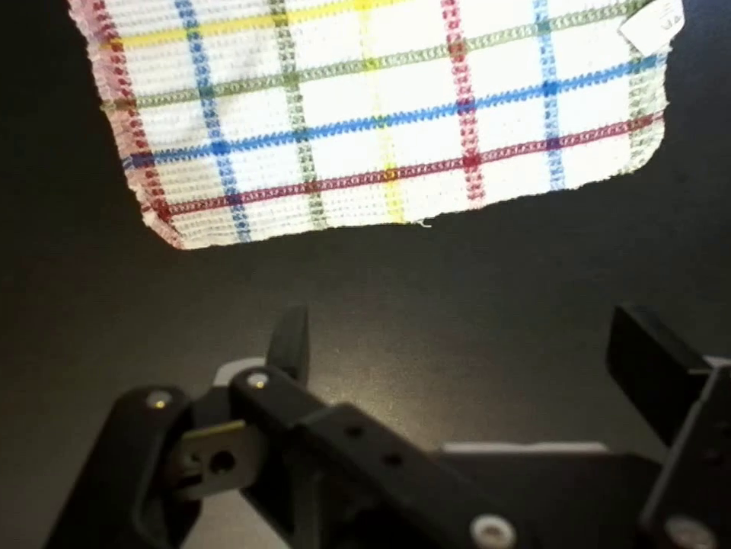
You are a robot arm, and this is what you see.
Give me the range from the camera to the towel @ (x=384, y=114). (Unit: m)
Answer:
0.288 metres
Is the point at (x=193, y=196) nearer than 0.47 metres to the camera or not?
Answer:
yes
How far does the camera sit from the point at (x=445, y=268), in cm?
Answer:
33.0 centimetres
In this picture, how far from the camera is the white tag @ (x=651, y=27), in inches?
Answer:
10.6 inches
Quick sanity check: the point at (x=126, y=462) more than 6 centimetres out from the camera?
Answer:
yes
